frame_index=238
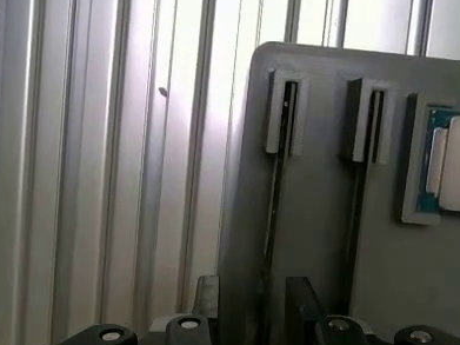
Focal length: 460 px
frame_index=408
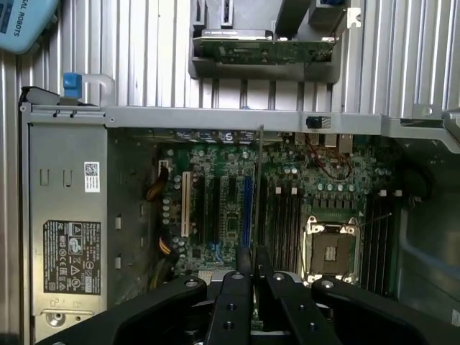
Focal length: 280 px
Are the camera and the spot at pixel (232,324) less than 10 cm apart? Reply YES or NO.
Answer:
YES
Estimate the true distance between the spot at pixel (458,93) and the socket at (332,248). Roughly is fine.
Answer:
28 cm
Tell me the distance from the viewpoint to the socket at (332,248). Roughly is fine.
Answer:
38 cm
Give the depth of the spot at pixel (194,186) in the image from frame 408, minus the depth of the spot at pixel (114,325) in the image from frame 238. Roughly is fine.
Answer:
27 cm
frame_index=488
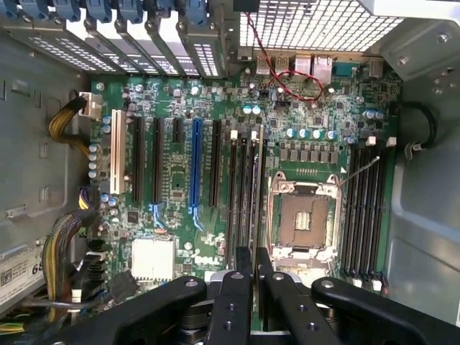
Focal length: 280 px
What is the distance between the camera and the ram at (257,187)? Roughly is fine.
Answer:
30 cm
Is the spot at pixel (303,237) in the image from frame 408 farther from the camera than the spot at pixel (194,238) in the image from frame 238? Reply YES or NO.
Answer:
YES
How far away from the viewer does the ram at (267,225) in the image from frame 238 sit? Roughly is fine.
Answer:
22 cm
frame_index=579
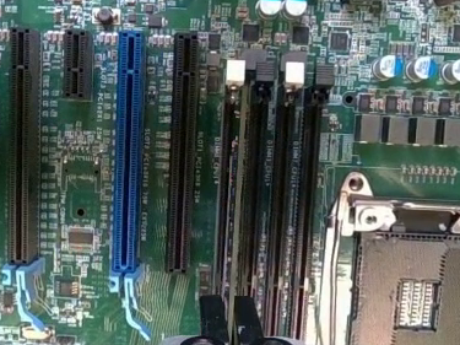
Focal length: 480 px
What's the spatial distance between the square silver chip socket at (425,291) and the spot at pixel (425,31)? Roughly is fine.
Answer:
10 cm
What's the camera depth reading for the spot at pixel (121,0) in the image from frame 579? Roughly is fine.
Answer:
18 cm
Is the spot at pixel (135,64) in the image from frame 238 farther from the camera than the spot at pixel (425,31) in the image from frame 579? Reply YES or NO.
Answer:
YES
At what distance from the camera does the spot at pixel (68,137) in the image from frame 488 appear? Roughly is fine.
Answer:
26 cm
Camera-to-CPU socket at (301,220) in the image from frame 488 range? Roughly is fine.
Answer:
30 cm
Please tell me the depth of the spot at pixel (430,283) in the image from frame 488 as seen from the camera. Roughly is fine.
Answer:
23 cm
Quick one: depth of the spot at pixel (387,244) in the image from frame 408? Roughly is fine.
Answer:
38 cm
